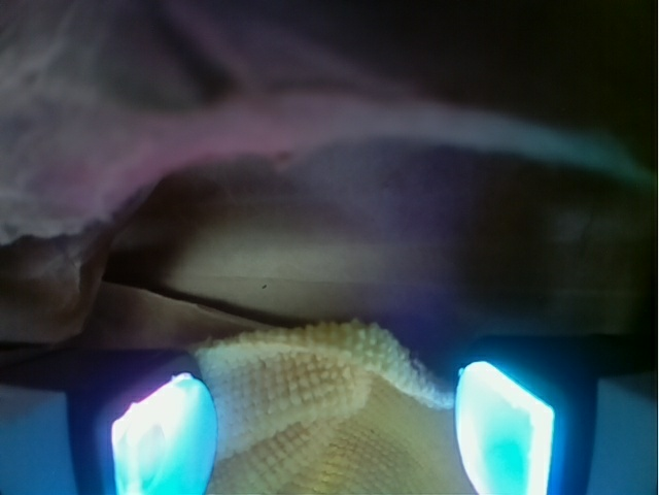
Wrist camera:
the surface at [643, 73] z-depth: 0.062 meters
